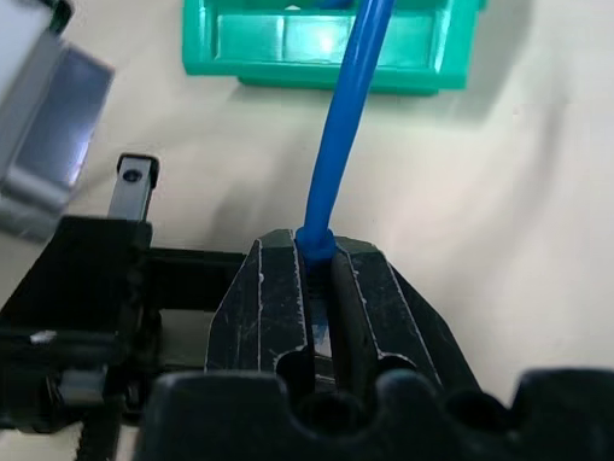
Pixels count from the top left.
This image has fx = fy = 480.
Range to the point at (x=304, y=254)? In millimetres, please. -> 100 mm
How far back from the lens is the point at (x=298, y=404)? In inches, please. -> 2.4 in
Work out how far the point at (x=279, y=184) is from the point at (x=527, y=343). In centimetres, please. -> 10.6 cm
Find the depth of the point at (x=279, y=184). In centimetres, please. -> 19.6 cm
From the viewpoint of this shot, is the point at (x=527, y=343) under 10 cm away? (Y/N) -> N
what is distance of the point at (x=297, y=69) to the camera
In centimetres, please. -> 20.3 cm
